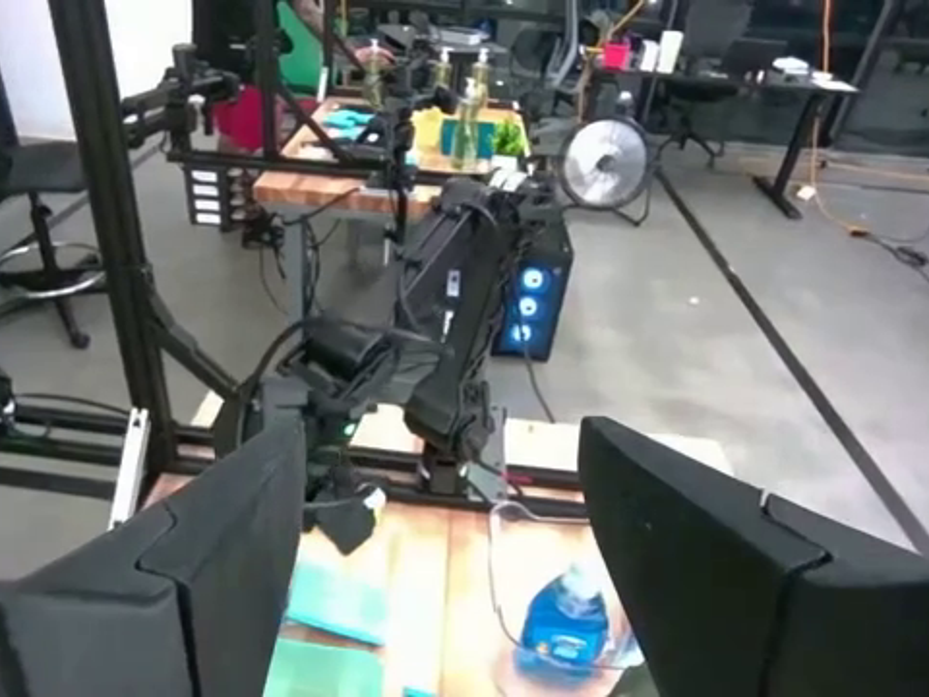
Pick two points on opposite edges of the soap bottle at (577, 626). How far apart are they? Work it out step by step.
Physical size ≈ 7.3 cm
Endpoints: (527, 612), (609, 635)
Size in pixels = √((609 - 527)² + (635 - 612)²) = 85 px
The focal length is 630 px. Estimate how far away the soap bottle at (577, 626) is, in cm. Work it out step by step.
Distance = focal length × physical size / size in pixels = 630 × 7.3 / 85 = 54.1 cm
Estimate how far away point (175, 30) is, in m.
3.23
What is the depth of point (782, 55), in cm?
375.1
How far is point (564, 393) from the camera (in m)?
2.37
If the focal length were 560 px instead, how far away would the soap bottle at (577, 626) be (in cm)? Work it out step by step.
Distance = focal length × physical size / size in pixels = 560 × 7.3 / 85 = 48.1 cm
